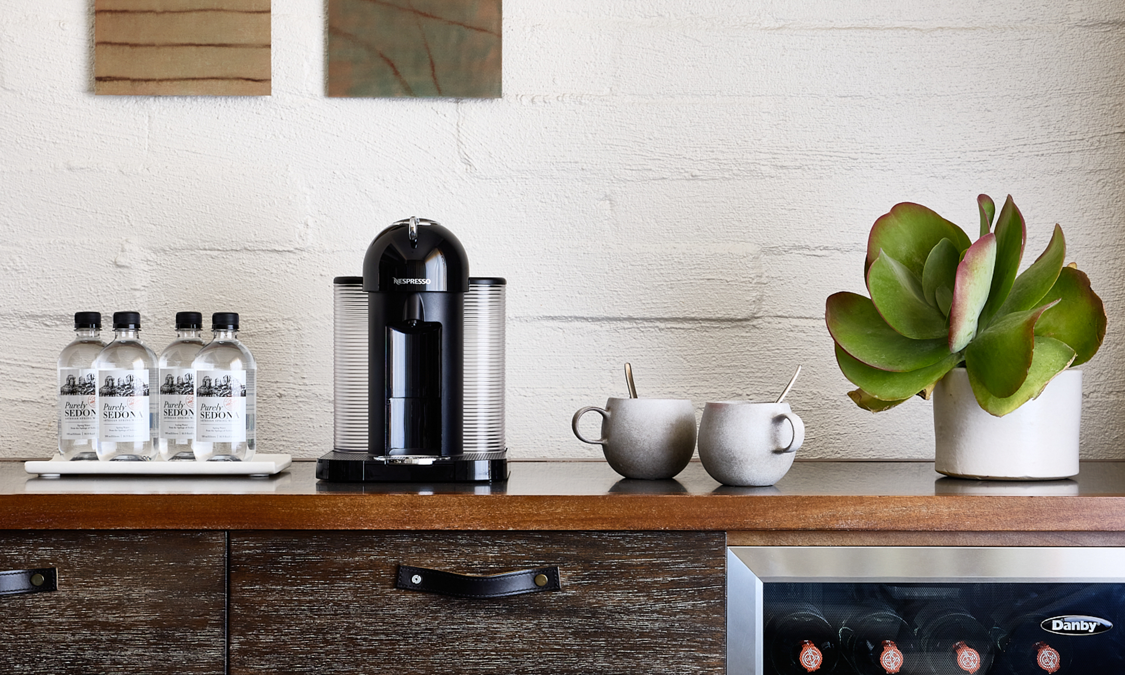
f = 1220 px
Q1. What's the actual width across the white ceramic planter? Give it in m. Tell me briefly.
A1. Approximately 0.17 meters.

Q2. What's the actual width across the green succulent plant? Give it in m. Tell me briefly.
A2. Approximately 0.32 meters.

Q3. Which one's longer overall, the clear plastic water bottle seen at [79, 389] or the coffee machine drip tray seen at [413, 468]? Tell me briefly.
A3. The coffee machine drip tray is the bigger object.

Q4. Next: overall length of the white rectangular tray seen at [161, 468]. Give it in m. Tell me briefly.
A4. Estimated 0.32 meters.

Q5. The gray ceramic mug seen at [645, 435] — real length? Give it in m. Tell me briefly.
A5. around 0.15 meters

